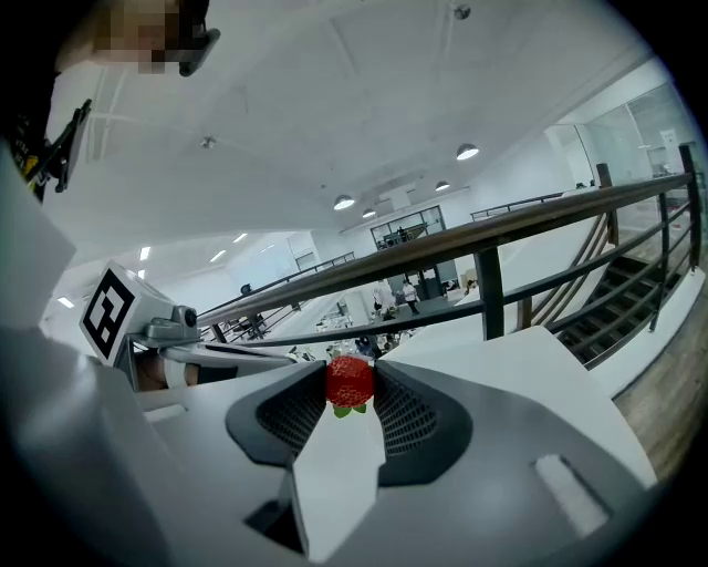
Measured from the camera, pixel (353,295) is 8106 millimetres away.
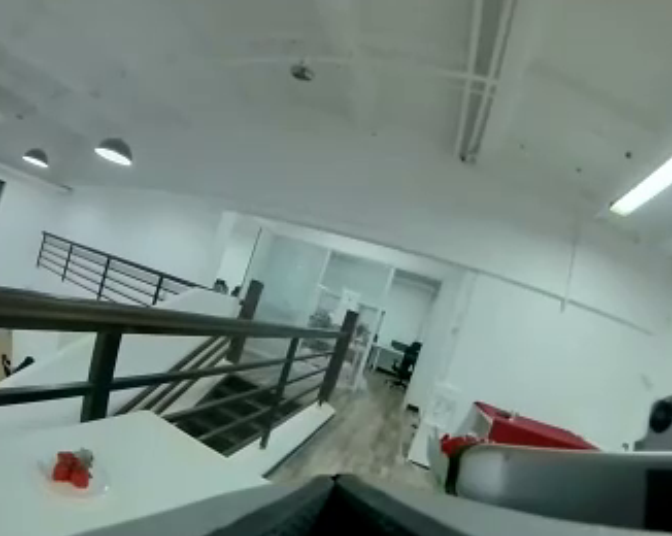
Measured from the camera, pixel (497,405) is 3047 millimetres away.
